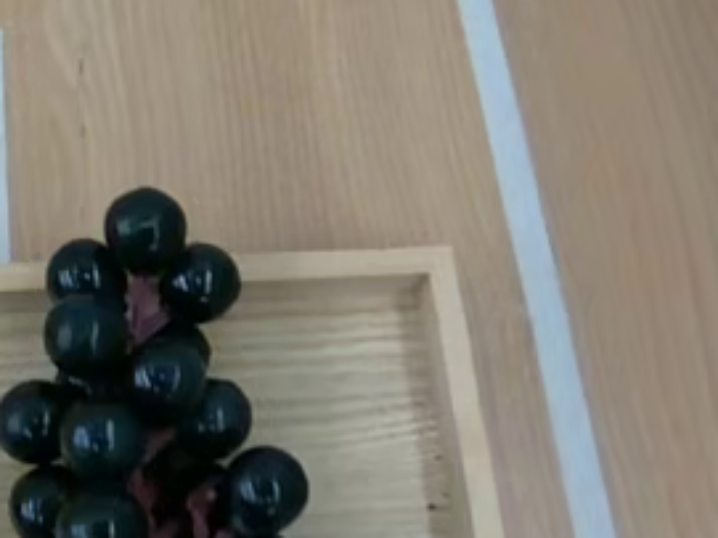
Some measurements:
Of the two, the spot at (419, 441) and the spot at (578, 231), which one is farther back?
The spot at (578, 231).

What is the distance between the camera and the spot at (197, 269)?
~0.259 m.

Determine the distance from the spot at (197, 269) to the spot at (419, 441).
~0.081 m.

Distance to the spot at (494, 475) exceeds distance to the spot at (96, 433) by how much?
~0.069 m.

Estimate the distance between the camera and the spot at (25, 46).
~0.324 m.

